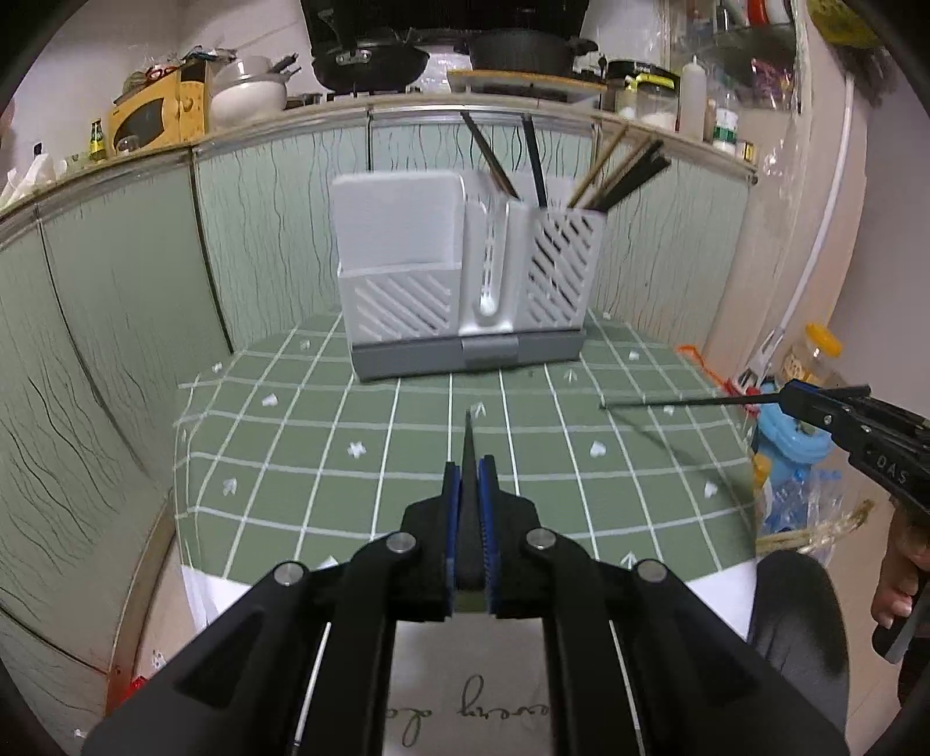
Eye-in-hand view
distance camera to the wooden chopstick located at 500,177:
11.5 inches
